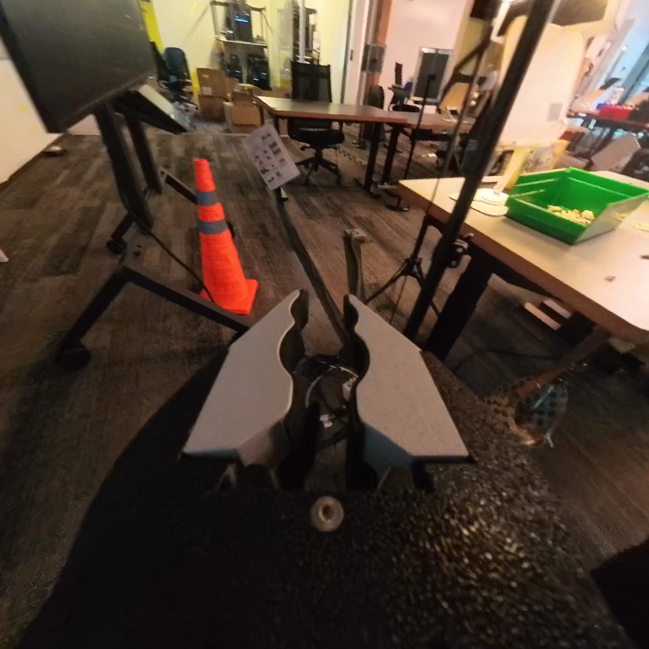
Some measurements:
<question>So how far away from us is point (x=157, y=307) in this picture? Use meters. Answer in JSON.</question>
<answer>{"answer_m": 1.463}</answer>
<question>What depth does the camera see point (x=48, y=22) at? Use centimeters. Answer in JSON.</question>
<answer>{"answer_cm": 45.5}</answer>
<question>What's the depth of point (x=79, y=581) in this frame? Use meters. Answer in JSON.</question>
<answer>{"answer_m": 0.045}</answer>
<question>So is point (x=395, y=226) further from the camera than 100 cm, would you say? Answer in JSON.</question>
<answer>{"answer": true}</answer>
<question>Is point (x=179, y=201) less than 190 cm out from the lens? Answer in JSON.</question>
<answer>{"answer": false}</answer>
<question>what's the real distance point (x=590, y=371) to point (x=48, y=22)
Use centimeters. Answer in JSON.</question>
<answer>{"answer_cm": 218.4}</answer>
